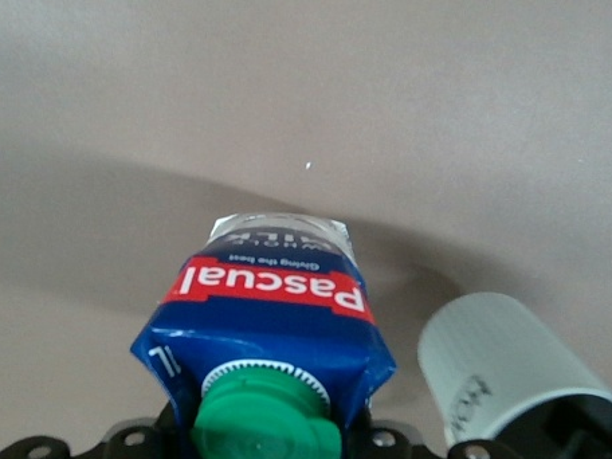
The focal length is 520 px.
What's the distance to point (185, 164) from the camera position? (in millimetres) A rough figure will do. Answer: 332 millimetres
What's the distance to point (137, 297) from the camera position? (in millimetres) A rough figure will do. Answer: 352 millimetres
What's the distance to point (600, 42) from the camera position? (in millimetres) A rough figure will do. Answer: 330 millimetres
What's the distance to point (81, 70) from the camera position? (in millimetres) A rough figure will do. Answer: 313 millimetres
What's the distance to point (251, 252) from the camera position? (in millimetres) A rough figure will do. Answer: 161 millimetres
